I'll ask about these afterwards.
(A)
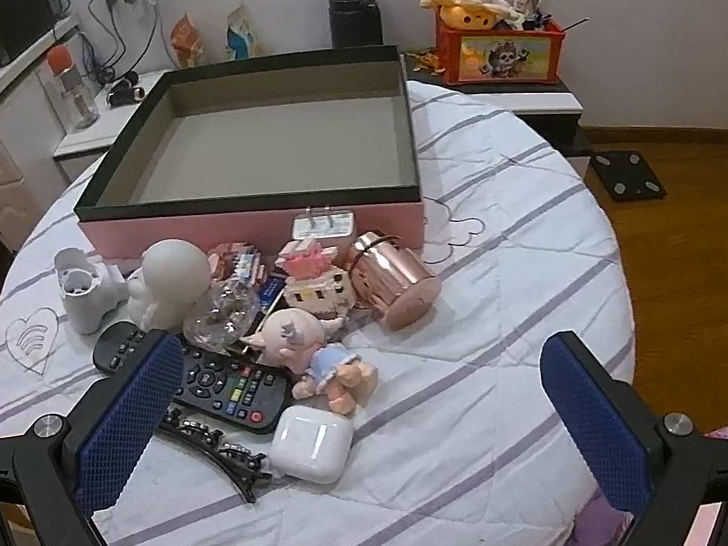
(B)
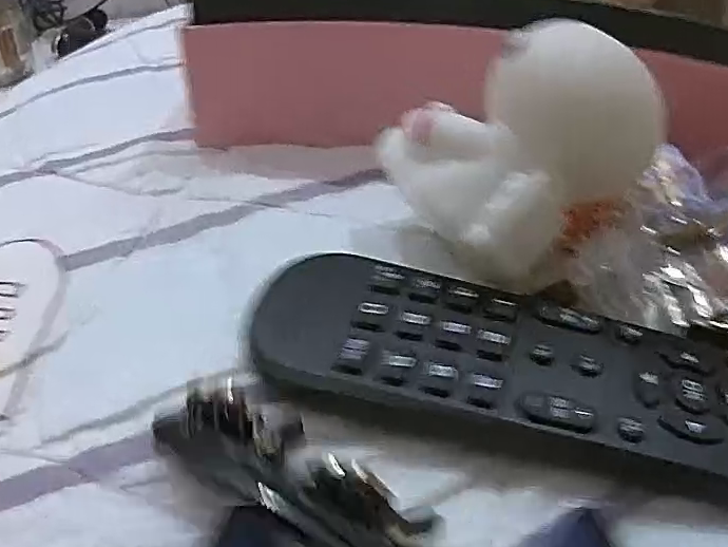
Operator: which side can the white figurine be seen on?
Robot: right
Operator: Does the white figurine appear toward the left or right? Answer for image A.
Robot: left
